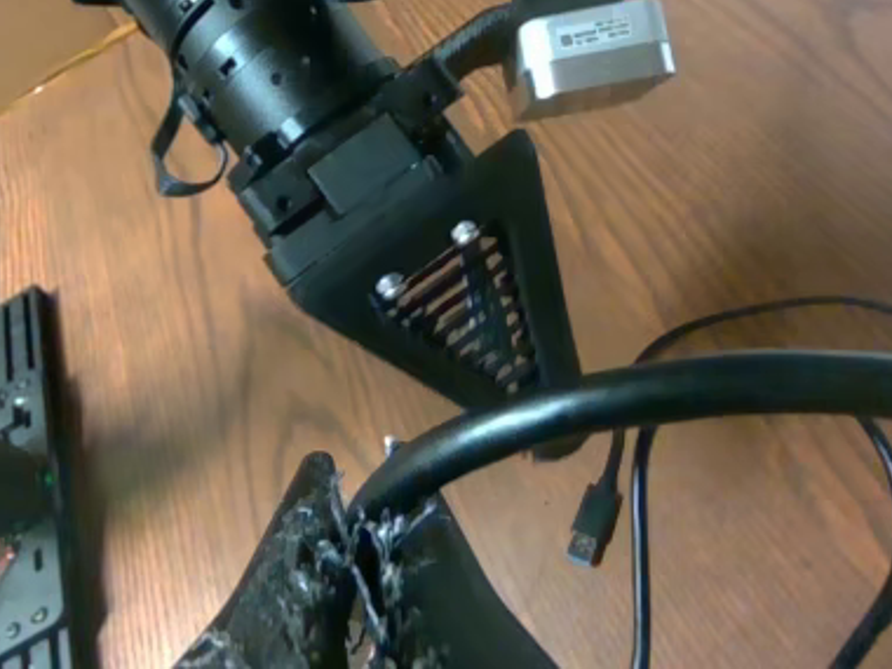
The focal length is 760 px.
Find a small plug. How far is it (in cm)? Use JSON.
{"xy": [595, 524], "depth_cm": 39.1}
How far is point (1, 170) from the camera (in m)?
0.835
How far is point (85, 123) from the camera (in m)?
0.827
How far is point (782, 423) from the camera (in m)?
0.386
